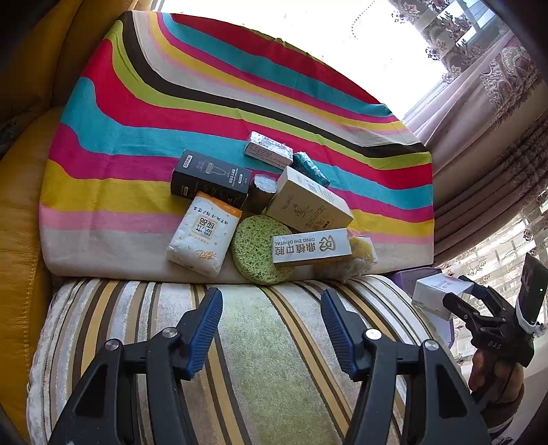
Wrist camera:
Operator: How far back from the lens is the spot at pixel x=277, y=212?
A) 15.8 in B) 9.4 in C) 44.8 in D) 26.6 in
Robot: B
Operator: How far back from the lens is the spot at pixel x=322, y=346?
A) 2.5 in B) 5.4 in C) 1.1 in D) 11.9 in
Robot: B
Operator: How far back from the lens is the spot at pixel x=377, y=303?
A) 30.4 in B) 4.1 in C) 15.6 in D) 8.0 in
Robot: D
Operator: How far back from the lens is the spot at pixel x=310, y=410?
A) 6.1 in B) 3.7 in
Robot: B
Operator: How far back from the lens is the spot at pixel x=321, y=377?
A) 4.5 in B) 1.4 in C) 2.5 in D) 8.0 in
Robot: A
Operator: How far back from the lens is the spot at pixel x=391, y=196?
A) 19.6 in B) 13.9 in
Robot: A
